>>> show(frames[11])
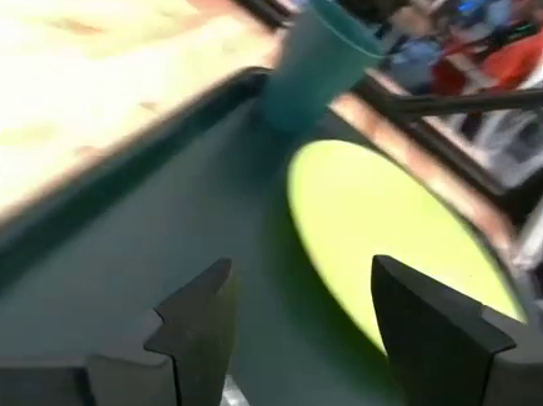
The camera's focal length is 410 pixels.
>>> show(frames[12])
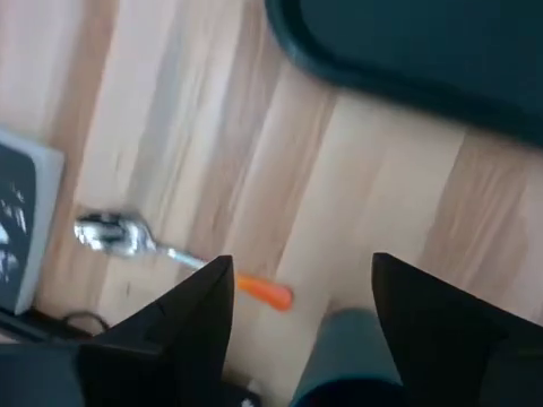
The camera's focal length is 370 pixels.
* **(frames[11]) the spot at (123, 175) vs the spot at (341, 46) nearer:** spot at (123, 175)
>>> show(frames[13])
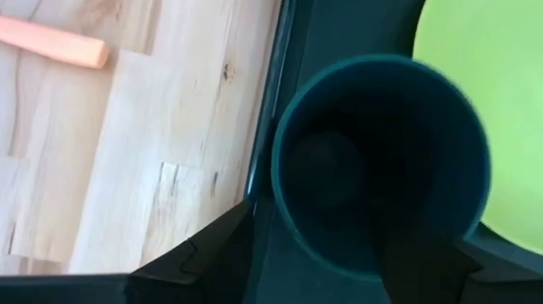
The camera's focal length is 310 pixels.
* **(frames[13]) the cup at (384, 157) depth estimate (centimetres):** 18.4
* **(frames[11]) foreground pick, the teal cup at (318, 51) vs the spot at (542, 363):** spot at (542, 363)
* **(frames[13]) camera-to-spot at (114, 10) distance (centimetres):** 22.1
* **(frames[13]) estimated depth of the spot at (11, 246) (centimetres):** 20.7
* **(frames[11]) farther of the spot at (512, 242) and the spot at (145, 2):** spot at (512, 242)
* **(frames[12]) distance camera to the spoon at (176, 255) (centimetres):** 29.1
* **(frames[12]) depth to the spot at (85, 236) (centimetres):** 28.1
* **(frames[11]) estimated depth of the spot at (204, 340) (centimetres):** 7.2
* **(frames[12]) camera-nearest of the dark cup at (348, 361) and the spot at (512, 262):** dark cup at (348, 361)
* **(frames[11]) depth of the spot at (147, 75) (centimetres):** 33.6
